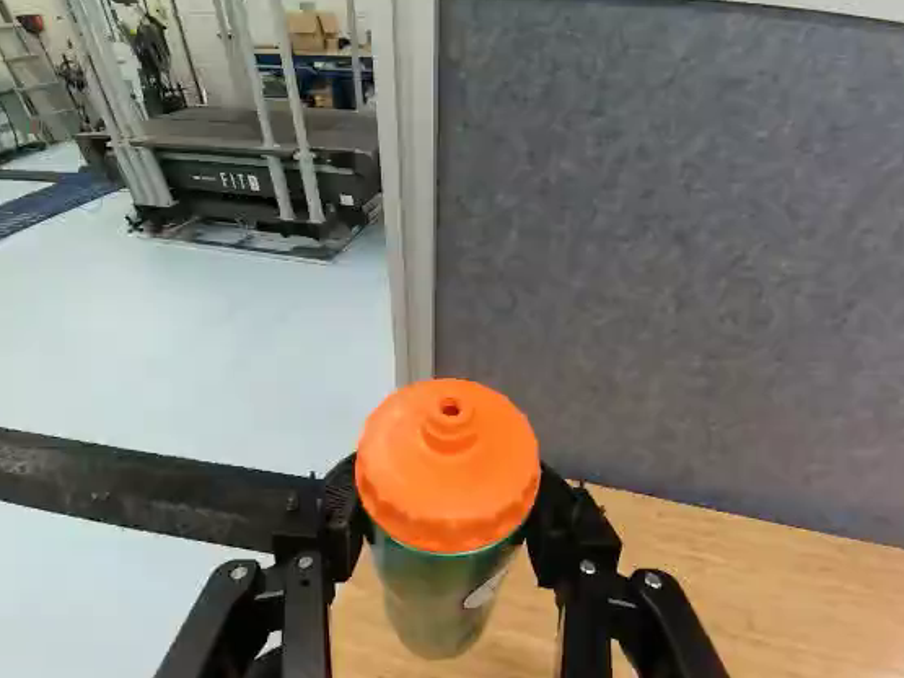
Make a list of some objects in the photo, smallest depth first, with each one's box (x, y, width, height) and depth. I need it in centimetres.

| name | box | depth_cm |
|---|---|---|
| black treadmill | [78, 99, 303, 141] | 227.3 |
| cardboard box | [287, 11, 37, 41] | 386.6 |
| cardboard box | [318, 11, 22, 40] | 397.0 |

